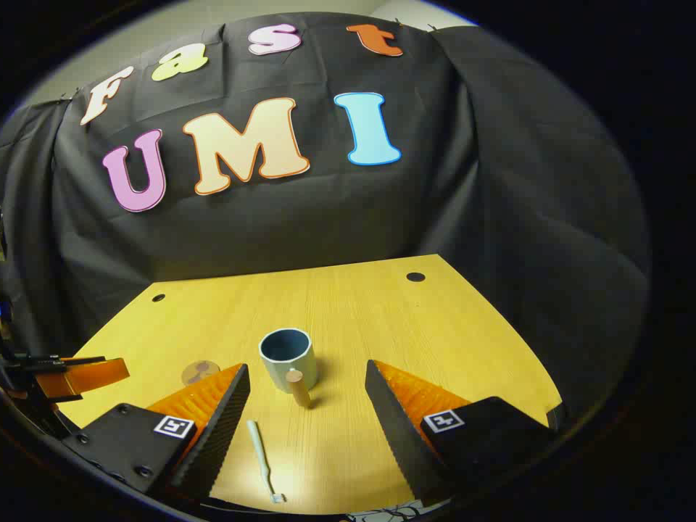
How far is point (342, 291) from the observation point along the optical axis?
1.887 feet

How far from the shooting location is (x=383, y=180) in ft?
2.281

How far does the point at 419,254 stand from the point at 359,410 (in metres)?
0.662

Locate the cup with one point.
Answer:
(288, 357)

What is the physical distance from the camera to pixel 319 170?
0.655m

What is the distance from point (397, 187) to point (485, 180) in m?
0.377

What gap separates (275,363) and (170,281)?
0.737 metres

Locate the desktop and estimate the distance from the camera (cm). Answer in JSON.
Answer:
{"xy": [362, 319], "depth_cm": 46.4}

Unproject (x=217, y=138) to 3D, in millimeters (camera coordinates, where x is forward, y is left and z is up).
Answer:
(545, 381, 444)

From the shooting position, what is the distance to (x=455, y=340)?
14.79 inches

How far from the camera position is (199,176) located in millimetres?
578

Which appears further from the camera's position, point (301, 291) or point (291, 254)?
point (291, 254)

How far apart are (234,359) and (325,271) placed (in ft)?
1.332

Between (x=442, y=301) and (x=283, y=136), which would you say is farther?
(x=283, y=136)

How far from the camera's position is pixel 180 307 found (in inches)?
20.56

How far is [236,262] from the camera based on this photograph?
0.716 metres

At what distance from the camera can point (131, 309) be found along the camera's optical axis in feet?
1.631

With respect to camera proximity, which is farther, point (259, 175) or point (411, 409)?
point (259, 175)

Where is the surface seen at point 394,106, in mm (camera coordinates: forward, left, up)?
(601, -189, 580)
